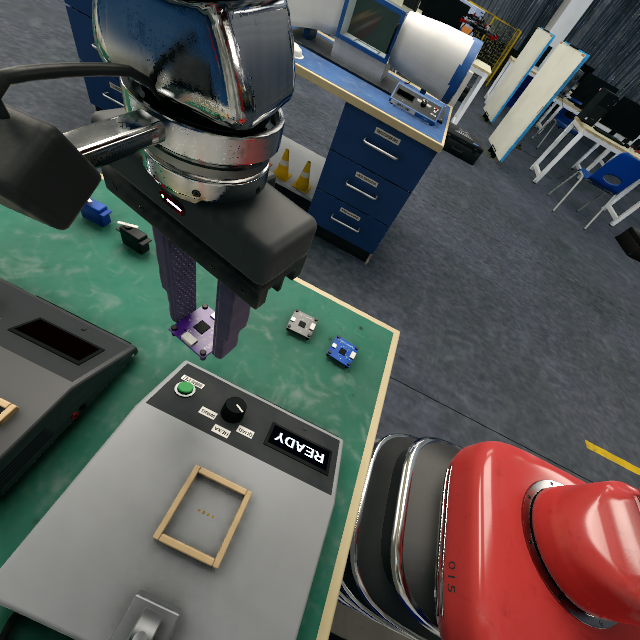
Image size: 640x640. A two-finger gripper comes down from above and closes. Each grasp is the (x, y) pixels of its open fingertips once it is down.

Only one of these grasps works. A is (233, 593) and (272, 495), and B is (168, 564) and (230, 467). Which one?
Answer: B

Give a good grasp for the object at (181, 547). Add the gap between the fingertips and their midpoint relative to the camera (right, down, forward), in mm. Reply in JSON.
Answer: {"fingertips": [[163, 500], [248, 525]], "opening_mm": 86, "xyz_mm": [-112, 191, 292]}

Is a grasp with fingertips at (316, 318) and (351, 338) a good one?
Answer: No

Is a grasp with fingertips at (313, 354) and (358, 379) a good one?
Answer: No

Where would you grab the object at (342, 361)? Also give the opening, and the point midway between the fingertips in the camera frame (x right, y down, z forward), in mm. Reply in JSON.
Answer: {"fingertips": [[325, 341], [358, 361]], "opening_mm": 68, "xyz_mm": [38, 56, 523]}

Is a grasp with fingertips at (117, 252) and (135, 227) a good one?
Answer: Yes

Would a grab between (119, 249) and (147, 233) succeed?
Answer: Yes

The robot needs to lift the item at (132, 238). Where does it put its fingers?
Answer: [[111, 229], [156, 255]]

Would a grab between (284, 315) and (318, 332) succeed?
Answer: Yes

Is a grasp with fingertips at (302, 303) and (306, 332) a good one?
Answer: No

